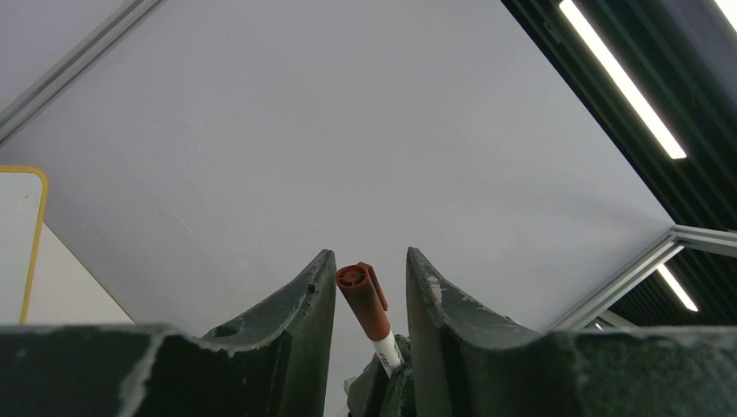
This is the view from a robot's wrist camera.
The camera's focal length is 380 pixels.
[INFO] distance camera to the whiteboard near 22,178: 0.371 m
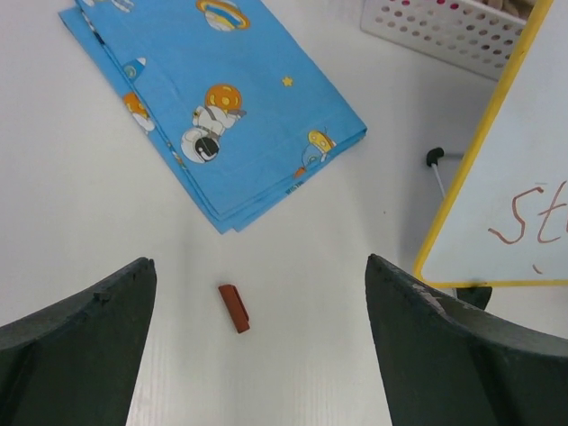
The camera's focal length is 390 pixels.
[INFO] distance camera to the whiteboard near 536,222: 0.305 m
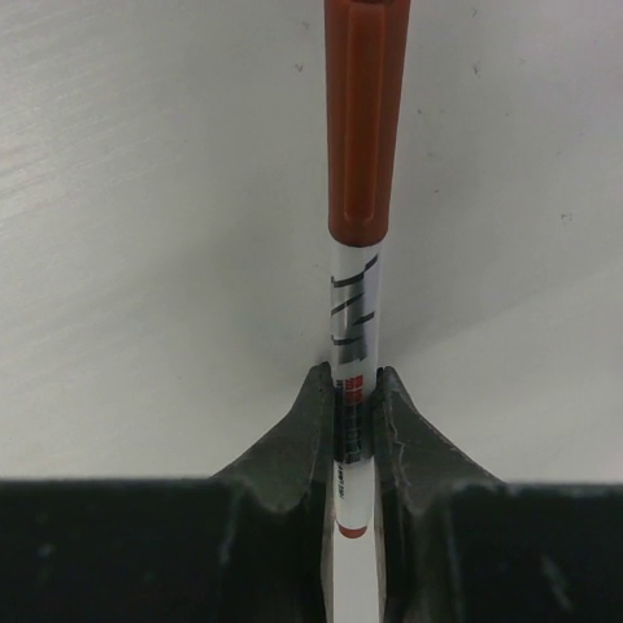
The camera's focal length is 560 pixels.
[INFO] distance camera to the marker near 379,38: 0.078 m
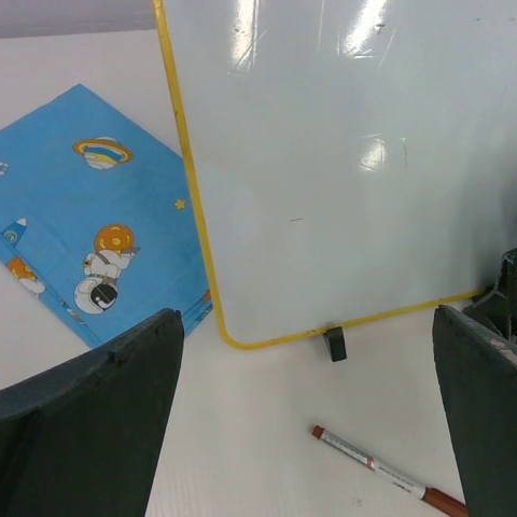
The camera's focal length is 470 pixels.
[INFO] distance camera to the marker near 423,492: 0.370 m
